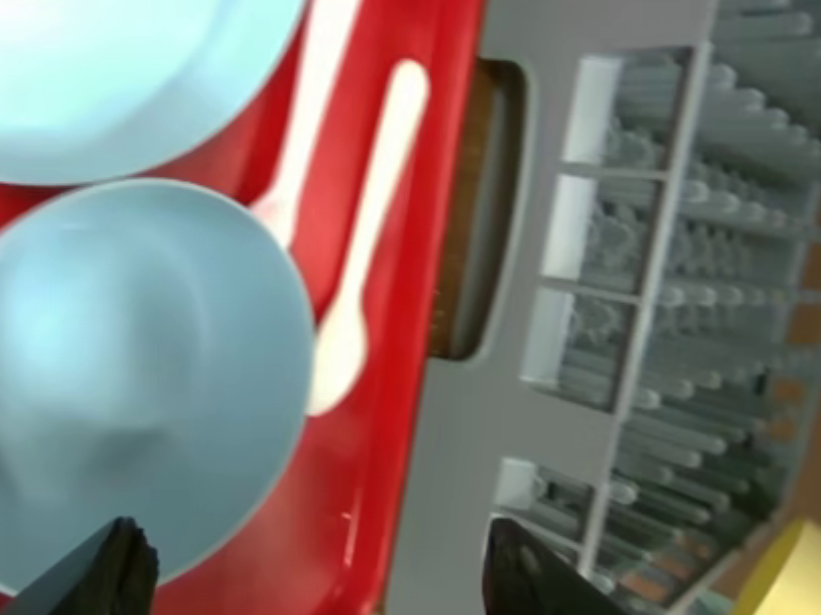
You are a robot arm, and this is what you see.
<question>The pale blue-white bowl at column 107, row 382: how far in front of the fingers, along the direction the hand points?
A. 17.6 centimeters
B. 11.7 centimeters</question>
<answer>B.</answer>
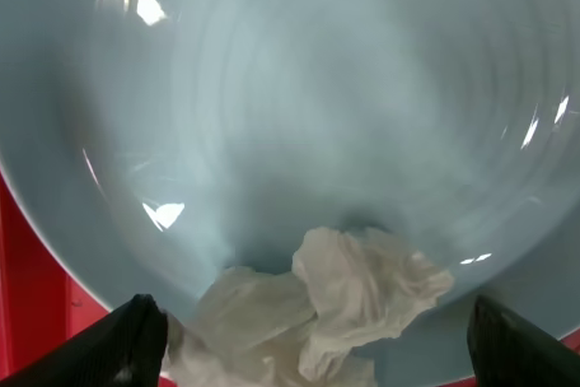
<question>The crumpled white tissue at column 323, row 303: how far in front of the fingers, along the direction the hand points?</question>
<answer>0.9 centimeters</answer>
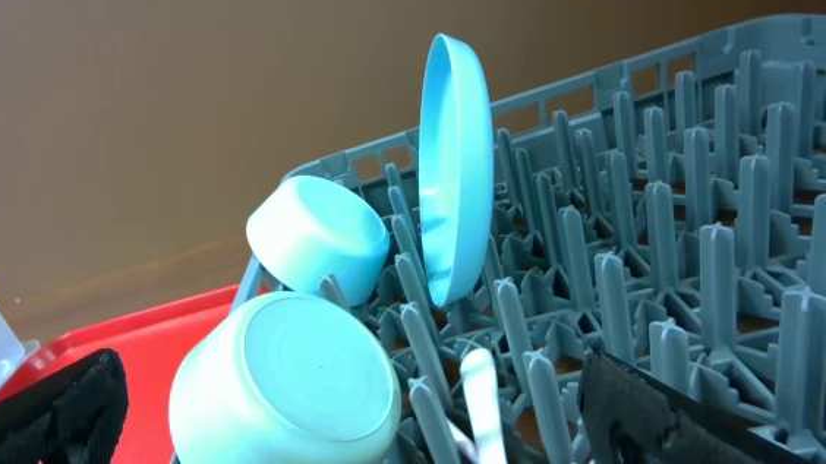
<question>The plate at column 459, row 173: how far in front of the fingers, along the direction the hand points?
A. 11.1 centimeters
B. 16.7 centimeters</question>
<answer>B.</answer>
